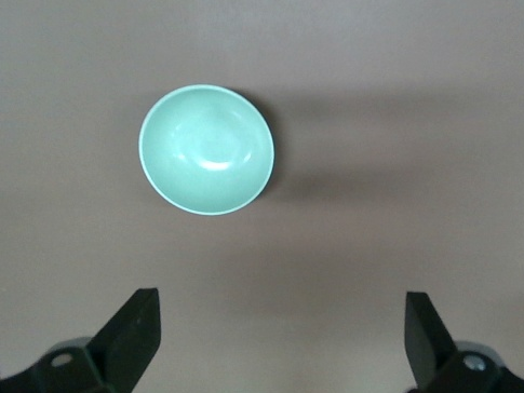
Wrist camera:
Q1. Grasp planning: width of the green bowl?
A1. 13.9 cm

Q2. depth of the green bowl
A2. 47.2 cm

